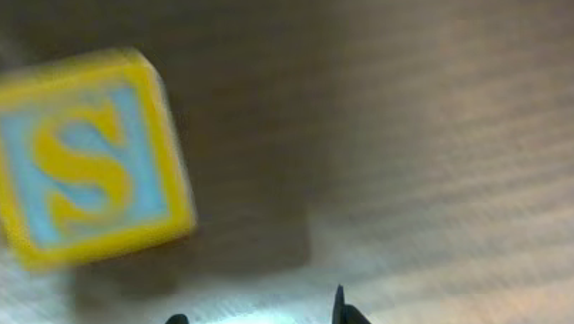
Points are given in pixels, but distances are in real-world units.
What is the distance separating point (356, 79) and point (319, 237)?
1.54 inches

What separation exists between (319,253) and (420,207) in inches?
1.11

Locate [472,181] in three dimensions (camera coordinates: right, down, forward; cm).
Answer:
(4.7, 0.5, 12.1)

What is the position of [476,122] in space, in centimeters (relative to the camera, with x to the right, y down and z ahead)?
(4.7, -1.0, 12.0)

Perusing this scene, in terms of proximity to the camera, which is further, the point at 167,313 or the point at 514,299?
the point at 514,299

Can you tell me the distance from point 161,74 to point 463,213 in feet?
0.271

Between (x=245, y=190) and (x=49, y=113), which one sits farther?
(x=245, y=190)

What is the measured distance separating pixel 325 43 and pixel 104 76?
0.180 ft

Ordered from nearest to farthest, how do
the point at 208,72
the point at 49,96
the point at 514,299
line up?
the point at 49,96, the point at 208,72, the point at 514,299

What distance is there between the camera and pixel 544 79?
0.402 ft

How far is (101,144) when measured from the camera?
7.2 cm

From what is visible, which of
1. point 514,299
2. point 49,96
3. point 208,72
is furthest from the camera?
point 514,299

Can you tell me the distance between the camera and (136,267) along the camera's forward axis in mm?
105

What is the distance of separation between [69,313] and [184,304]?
0.027m

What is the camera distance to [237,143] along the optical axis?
107 millimetres

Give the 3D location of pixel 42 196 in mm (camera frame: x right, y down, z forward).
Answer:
(-39, 5, 71)

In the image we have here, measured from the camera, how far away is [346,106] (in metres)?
0.112

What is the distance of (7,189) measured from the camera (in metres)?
0.070

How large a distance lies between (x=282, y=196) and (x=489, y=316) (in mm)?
67

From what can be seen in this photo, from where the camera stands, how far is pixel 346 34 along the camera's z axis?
0.362ft

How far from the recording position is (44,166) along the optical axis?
71 mm

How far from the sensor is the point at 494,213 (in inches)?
4.87
